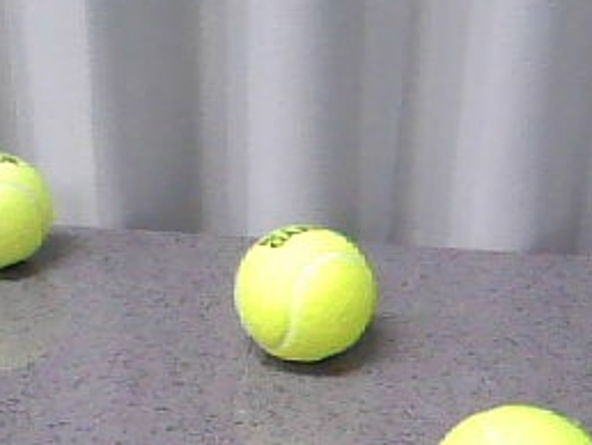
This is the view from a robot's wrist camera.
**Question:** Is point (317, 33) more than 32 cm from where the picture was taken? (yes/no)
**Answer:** Yes.

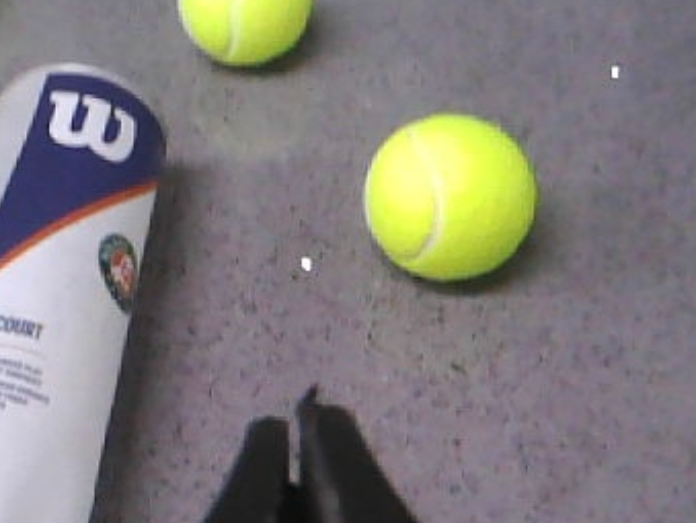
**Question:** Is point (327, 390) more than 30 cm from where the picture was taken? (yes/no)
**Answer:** Yes.

